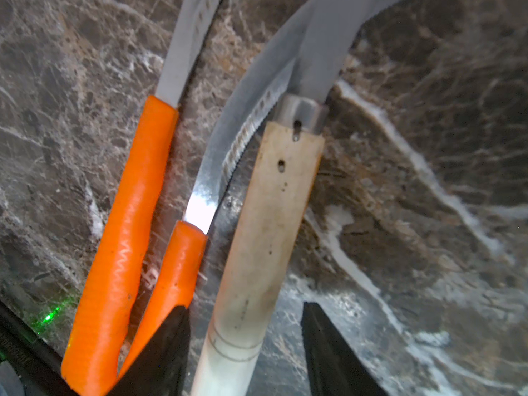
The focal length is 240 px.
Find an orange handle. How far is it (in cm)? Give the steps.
Location: (109, 293)
Edges: (100, 241), (145, 252)
Size in the image = sqrt((145 - 100)**2 + (252 - 241)**2) = 46 px
Actual size ~ 2.1 cm
Distance = focal length * actual size / size in the image = 240 * 2.1 / 46 = 11.0 cm
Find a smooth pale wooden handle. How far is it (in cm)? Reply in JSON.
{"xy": [286, 167], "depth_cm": 7.4}
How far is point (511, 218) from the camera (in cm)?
8.1
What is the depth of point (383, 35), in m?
0.08
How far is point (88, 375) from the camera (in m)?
0.12
